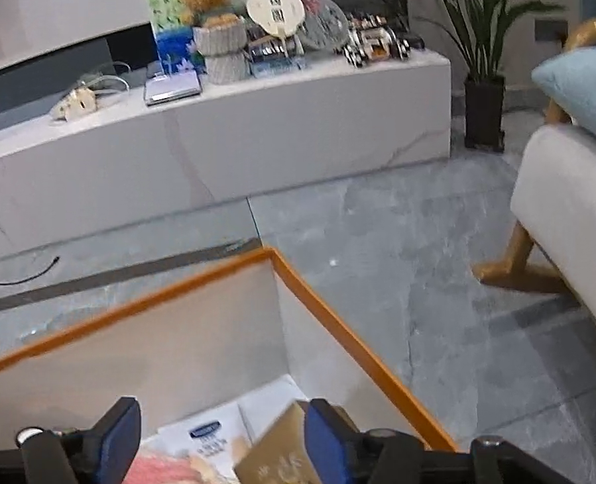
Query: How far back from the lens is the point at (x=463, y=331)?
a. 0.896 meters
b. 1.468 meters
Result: a
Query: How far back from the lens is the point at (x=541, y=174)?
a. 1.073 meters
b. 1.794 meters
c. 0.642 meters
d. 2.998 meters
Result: c
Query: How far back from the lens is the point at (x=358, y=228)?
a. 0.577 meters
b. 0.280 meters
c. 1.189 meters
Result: c
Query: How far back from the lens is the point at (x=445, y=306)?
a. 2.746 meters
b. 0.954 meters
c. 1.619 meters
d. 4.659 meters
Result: b
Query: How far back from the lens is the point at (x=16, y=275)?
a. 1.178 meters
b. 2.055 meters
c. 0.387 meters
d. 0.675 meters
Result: a
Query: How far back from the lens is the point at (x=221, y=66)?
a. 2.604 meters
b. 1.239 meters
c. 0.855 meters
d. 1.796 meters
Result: b
